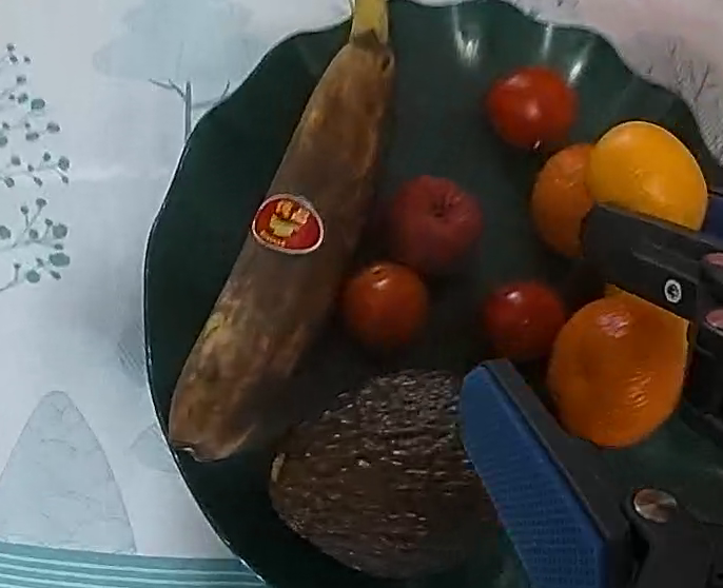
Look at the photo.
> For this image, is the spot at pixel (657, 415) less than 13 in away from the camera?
Yes.
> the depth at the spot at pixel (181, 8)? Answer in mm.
~255 mm.
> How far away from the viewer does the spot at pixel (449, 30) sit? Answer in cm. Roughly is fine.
~24 cm.
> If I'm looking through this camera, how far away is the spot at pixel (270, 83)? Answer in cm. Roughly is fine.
~22 cm.
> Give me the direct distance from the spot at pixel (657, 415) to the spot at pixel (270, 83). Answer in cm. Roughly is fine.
~17 cm.
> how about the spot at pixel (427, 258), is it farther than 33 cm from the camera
No.
